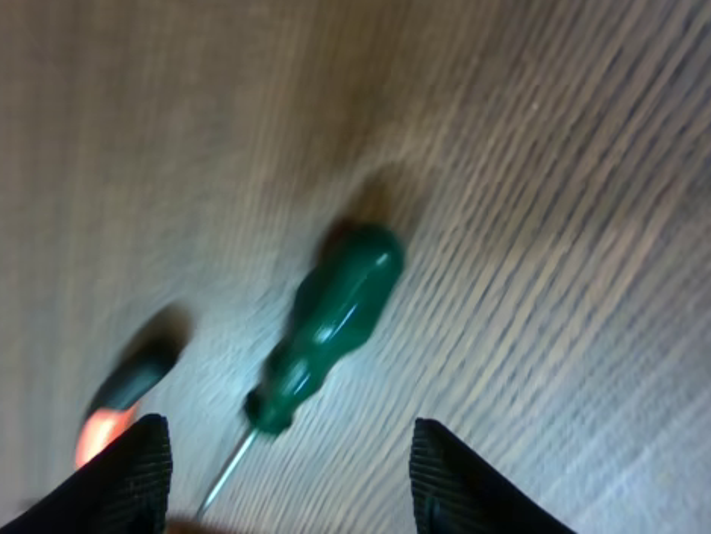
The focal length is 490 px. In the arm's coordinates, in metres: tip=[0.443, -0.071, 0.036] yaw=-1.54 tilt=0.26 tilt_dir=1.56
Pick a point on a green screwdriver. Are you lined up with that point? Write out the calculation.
Green screwdriver: at (346, 288)
Going straight down, the gripper lands at: (320, 352)
Gap right in the image ≈ 0.006 m
Gap up in the image ≈ 0.018 m
Image right, in the arm's axes = (cos(yaw), sin(yaw)) = (cos(-1.54), sin(-1.54)) = (0.031, -1.000)
Image up, in the arm's axes = (-sin(yaw), cos(yaw)) = (1.000, 0.031)
Move = gap right × image right + gap up × image up = 0.006 × (0.031, -1.000) + 0.018 × (1.000, 0.031) = (0.018, -0.005) m
Target = tip + move = (0.443, -0.071) + (0.018, -0.005) = (0.461, -0.076) m
Distance to move = √(0.018² + (-0.005)²) = 0.019 m
Lined up (within 0.02 m)? 0.019 < 0.02, so yes
